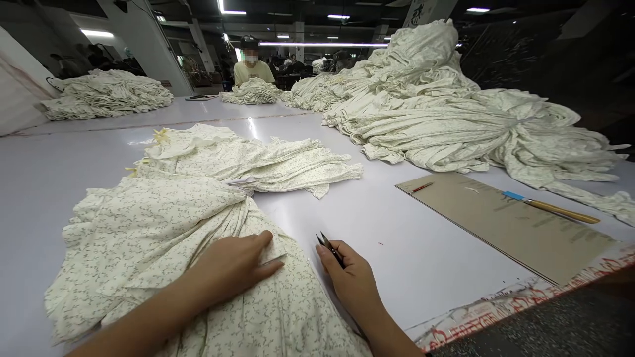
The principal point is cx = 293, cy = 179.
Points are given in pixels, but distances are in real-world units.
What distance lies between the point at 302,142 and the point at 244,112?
120.5 cm

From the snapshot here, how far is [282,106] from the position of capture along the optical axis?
141.6cm

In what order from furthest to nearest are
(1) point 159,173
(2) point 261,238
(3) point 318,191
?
(3) point 318,191
(1) point 159,173
(2) point 261,238

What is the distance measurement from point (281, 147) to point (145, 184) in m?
0.323

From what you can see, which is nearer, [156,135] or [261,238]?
[261,238]

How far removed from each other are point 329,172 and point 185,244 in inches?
13.83

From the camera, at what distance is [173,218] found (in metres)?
0.220

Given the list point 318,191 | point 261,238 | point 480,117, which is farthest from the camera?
point 480,117

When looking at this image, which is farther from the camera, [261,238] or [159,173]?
[159,173]

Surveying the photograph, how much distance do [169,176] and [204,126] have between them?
19.5 centimetres

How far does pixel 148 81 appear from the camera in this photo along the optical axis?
117.9 cm

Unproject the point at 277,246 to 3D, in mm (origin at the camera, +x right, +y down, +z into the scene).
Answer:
(-26, 149, 259)

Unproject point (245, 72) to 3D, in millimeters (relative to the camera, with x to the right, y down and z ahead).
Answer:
(-505, -1459, 1610)

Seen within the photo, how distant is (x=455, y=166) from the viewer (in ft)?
1.576

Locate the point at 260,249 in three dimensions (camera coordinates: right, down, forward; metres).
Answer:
(-0.044, 0.122, 0.201)

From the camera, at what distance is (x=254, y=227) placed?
28.0 cm

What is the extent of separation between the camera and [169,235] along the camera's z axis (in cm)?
21.8

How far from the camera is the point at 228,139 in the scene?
37.4 cm

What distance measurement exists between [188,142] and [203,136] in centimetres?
3.9

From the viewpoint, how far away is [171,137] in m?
0.319

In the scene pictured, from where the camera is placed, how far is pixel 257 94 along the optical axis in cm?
124.9

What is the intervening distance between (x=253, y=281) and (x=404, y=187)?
44.5 centimetres
